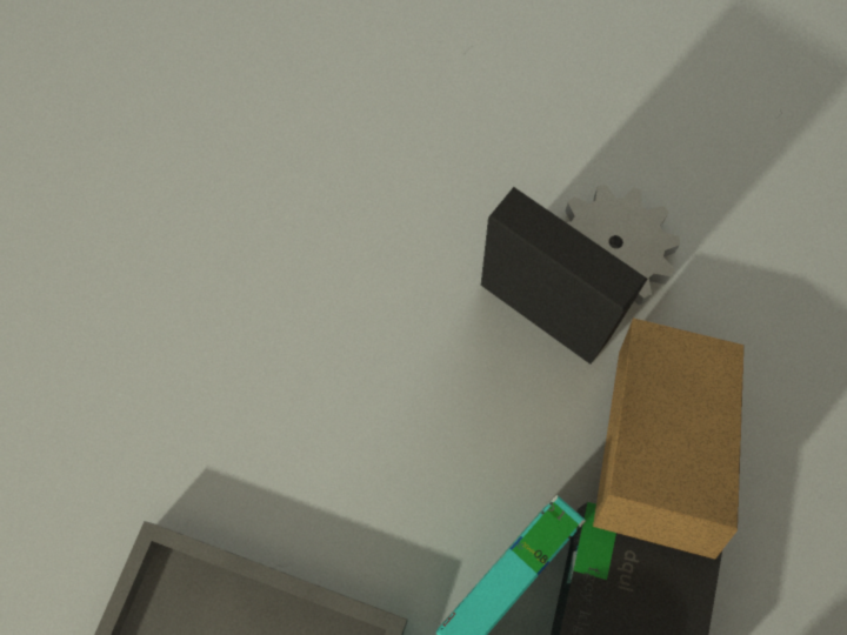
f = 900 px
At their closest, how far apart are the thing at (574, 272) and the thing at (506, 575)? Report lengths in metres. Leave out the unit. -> 0.061
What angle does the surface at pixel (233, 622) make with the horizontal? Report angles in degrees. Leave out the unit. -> 0
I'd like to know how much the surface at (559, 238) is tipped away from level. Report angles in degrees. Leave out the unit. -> 0
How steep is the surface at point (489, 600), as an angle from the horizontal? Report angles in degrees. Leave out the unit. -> 0
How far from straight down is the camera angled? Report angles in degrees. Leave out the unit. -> 18
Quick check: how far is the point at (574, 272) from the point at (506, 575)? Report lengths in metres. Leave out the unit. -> 0.104
